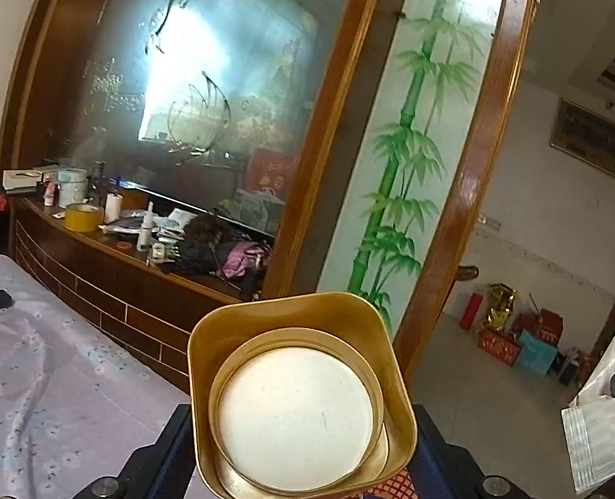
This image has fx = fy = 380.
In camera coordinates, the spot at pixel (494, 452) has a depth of 5.8 feet.
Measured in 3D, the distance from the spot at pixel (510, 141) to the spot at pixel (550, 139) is 1.5 feet.
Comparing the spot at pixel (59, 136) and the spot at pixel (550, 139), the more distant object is the spot at pixel (550, 139).
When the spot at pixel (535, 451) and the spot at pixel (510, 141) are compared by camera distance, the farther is the spot at pixel (510, 141).
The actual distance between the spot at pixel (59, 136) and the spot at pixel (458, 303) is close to 12.9 feet.
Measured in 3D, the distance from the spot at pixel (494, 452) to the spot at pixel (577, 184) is 9.9 feet.
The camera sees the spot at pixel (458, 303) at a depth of 12.9 feet.
